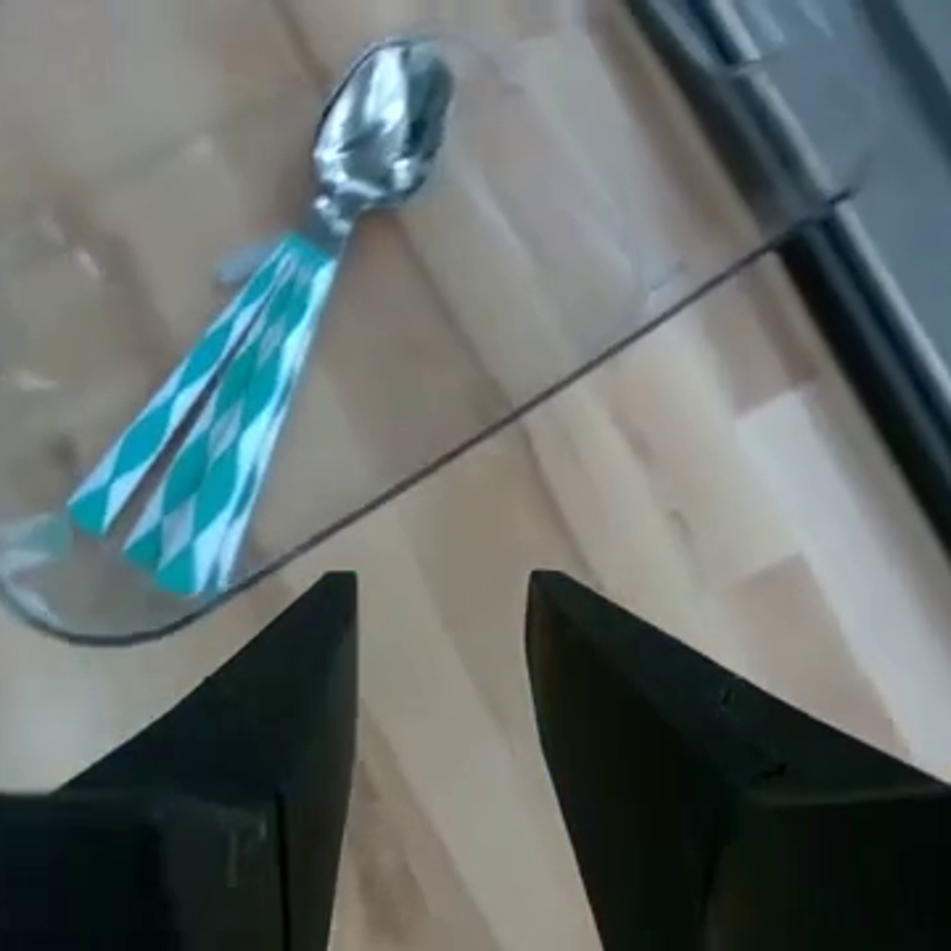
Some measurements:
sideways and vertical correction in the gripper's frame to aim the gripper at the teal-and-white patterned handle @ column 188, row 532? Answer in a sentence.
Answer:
To center the teal-and-white patterned handle @ column 188, row 532 on the tool axis, the gripper moves 0.069 meters to the left and 0.054 meters down.
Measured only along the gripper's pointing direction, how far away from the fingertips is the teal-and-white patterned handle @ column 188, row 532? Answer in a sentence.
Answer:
Only counting the approach direction, the teal-and-white patterned handle @ column 188, row 532 is forward of the fingertip plane by 0.140 meters.
